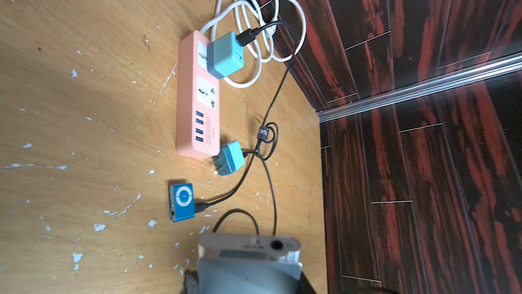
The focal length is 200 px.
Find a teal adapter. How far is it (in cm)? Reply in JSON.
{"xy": [225, 49], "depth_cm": 26.8}
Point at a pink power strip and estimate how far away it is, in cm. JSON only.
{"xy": [198, 84], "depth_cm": 26.6}
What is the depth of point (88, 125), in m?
0.188
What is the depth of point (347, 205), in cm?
73.2
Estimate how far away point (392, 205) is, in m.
0.656
